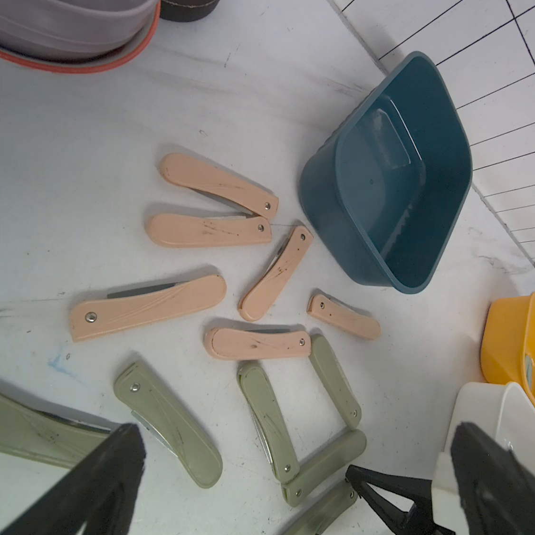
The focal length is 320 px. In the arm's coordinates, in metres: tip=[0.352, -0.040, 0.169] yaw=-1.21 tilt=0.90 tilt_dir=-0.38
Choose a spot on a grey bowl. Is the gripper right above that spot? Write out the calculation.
Grey bowl: at (40, 14)
Going straight down, the gripper lands at: (144, 368)
Offset right in the picture: about -0.068 m
Offset up in the picture: about 0.144 m
Picture right, in the arm's axes = (cos(yaw), sin(yaw)) = (cos(-1.21), sin(-1.21)) = (0.353, -0.936)
Picture up, in the arm's axes = (-sin(yaw), cos(yaw)) = (0.936, 0.353)
Move = offset right * picture right + offset up * picture up = -0.068 * (0.353, -0.936) + 0.144 * (0.936, 0.353) = (0.111, 0.114) m
New position = tip + move = (0.352, -0.040) + (0.111, 0.114) = (0.463, 0.074) m
Distance to move = sqrt(0.111^2 + 0.114^2) = 0.159 m
Lined up (within 0.02 m)? 0.159 >= 0.02, so no
